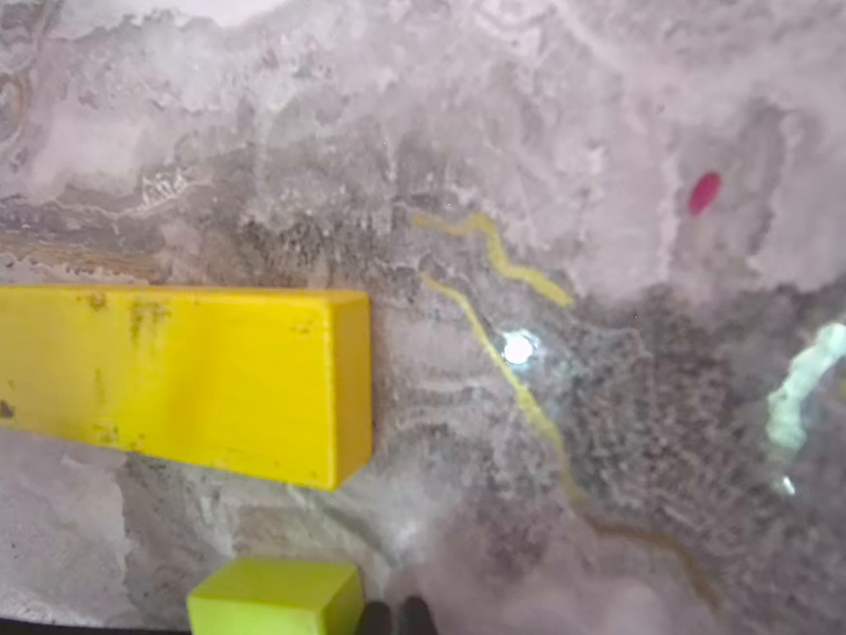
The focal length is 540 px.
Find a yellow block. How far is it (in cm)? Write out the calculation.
Location: (206, 374)
Edges: (171, 458), (174, 288)
Size in pixels = sqrt((174 - 171)**2 + (458 - 288)**2) = 170 px
Real size ~ 2.9 cm
Depth = focal length * real size / size in pixels = 540 * 2.9 / 170 = 9.2 cm
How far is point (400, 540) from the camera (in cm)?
9.6
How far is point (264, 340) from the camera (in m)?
0.085
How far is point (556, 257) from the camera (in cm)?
8.0
